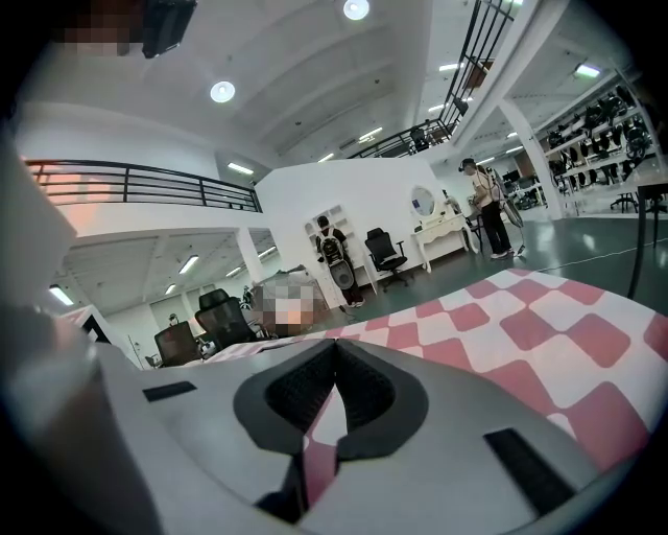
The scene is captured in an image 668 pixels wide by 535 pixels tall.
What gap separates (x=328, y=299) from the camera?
3081mm

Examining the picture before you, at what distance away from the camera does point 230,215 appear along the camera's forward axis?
2.927m

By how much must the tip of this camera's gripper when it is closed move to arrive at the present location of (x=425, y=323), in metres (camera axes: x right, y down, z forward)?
(0.187, 0.069, 0.175)

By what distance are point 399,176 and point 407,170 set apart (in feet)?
0.676

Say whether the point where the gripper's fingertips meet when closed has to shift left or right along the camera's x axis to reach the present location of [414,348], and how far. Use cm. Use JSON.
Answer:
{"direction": "right", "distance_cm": 14.0}

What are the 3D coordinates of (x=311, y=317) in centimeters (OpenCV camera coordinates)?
(-44.5, 101.4, 284.0)

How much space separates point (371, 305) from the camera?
94.81 inches

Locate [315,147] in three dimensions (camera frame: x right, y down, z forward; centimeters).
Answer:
(-87.2, -507.6, 608.9)

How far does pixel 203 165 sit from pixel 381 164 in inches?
162.91

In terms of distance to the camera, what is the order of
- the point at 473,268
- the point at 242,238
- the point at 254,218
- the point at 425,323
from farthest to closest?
the point at 254,218 > the point at 242,238 > the point at 473,268 > the point at 425,323

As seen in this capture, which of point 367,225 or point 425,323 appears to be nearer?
point 425,323

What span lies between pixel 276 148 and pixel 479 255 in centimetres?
729.3

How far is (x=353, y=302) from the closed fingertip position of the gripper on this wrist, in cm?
271.8

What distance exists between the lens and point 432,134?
11.670 feet

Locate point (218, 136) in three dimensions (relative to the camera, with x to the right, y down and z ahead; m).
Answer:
(-3.245, -3.511, 3.091)

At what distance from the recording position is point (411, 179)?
2730 millimetres

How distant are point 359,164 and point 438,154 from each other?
258.9 centimetres

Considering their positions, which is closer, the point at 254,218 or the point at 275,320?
the point at 275,320

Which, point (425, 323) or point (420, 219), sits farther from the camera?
point (420, 219)

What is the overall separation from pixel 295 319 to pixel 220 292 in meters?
1.316

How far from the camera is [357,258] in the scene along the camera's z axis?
3180 mm

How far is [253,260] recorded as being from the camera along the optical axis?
3.101 m

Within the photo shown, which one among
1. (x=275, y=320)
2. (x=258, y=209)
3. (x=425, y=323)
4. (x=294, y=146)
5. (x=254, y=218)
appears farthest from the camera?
(x=294, y=146)

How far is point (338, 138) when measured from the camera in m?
5.915

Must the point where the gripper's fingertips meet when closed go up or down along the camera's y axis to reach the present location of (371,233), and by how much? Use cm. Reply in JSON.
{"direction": "up", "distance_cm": 62.0}

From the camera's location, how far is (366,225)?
10.119 ft

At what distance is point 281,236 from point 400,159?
124.64 inches
